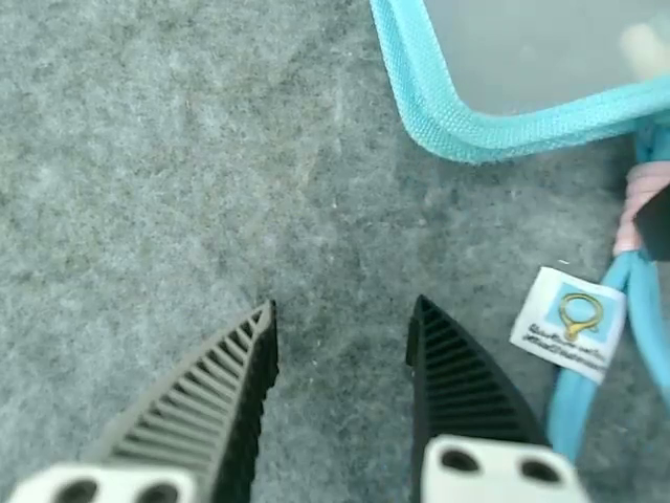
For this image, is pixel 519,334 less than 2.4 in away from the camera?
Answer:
nope
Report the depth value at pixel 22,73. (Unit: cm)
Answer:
The camera is 17.1 cm from pixel 22,73.
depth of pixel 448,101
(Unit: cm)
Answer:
About 14.2 cm from the camera.
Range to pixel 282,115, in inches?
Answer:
That's 6.3 in.
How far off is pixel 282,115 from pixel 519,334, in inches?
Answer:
Just about 4.1 in.
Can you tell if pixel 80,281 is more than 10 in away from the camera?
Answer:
nope
